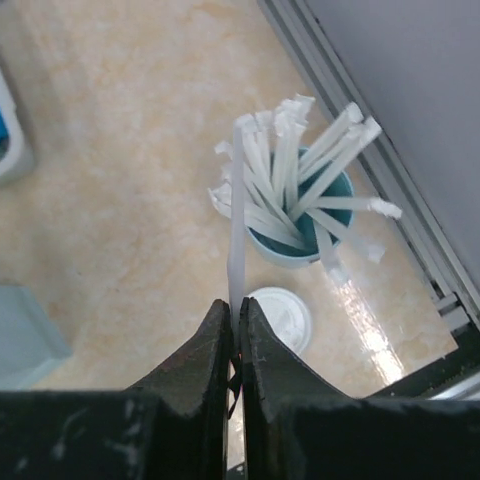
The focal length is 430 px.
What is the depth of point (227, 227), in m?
0.554
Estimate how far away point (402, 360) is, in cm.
52.1
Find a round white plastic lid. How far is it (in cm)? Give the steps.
Location: (282, 305)
Edge pixels: (269, 287), (307, 344)
Span in the image = √((307 − 269)² + (344 − 287)²) = 69 px
Physical span ≈ 8.0 cm
Depth = focal length × physical span / span in the image = 430 × 8.0 / 69 = 49.9 cm
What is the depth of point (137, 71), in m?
0.584
